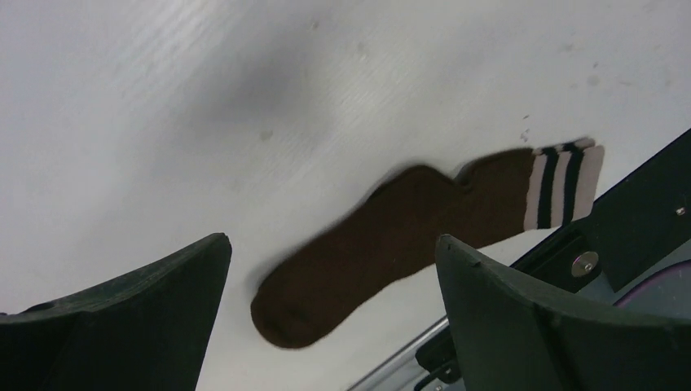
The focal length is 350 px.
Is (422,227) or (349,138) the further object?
(422,227)

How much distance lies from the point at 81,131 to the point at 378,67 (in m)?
0.179

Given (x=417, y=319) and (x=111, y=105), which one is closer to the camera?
(x=111, y=105)

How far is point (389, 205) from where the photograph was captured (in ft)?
0.854

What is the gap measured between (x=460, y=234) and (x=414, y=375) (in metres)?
0.180

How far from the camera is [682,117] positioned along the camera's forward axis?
29.3 cm

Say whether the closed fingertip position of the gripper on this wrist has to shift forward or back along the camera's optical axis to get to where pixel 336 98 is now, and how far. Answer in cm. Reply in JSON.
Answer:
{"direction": "forward", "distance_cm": 7.4}

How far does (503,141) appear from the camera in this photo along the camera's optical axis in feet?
0.869

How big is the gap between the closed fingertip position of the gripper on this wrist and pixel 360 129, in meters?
0.110

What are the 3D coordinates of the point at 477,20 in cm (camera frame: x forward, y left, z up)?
(22.0, -8.5, 11.3)

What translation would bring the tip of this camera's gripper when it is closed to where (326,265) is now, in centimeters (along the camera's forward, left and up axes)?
(12.4, 0.8, -3.3)

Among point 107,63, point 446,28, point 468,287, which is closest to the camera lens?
point 468,287

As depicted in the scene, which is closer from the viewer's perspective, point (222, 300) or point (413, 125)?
point (413, 125)

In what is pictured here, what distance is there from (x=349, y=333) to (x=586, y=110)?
27.0 centimetres

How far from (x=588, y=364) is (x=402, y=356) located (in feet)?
1.079

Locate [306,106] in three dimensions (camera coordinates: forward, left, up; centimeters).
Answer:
(22.2, 2.3, 5.9)

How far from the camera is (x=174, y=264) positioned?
105 mm

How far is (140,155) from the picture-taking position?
213mm

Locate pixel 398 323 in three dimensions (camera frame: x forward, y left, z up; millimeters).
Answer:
(331, -51, -116)

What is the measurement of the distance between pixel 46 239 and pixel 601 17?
397 mm

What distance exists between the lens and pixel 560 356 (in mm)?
62

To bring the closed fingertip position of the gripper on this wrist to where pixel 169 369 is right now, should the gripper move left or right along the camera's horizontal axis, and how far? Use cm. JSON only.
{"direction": "left", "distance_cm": 4.4}

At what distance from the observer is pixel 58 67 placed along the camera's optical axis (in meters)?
0.184

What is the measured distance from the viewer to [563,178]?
0.282 meters

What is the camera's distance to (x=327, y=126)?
0.756 ft

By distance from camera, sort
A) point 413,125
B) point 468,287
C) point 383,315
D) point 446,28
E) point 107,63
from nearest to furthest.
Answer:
1. point 468,287
2. point 107,63
3. point 446,28
4. point 413,125
5. point 383,315

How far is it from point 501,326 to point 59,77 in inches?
9.28
